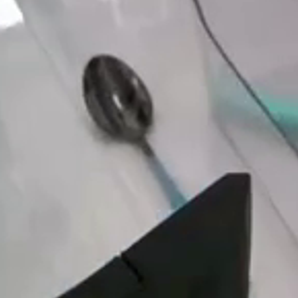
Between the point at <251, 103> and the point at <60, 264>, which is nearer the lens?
That would be the point at <60, 264>.

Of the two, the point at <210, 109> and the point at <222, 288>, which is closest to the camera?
It's the point at <222, 288>.

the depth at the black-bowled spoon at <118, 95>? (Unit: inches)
Somewhere near 17.8 inches.

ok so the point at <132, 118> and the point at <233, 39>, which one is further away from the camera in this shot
The point at <233, 39>, by depth.

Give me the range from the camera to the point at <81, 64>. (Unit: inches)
Maybe 20.4 inches.

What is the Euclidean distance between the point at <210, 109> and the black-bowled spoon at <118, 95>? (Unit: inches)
About 2.5 inches apart.

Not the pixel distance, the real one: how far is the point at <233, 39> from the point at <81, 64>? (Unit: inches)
About 4.7 inches, straight-line.

